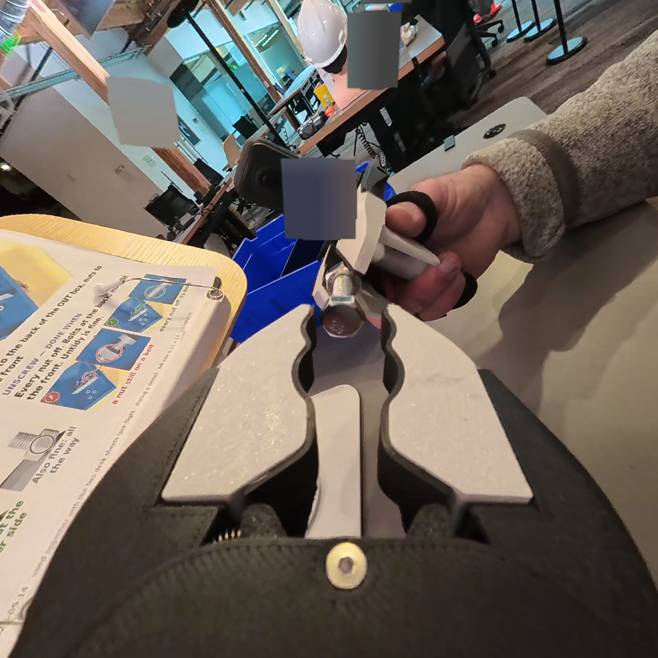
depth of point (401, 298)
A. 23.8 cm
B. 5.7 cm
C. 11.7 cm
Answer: A. 23.8 cm
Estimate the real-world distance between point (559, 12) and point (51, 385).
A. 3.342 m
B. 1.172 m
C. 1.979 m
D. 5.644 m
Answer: A. 3.342 m
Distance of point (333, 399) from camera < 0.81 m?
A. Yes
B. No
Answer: A. Yes
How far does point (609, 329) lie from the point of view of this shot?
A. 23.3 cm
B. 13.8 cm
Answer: A. 23.3 cm
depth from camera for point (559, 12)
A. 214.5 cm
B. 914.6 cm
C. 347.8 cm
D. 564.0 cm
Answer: A. 214.5 cm
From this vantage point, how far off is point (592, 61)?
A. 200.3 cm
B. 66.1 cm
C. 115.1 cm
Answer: A. 200.3 cm
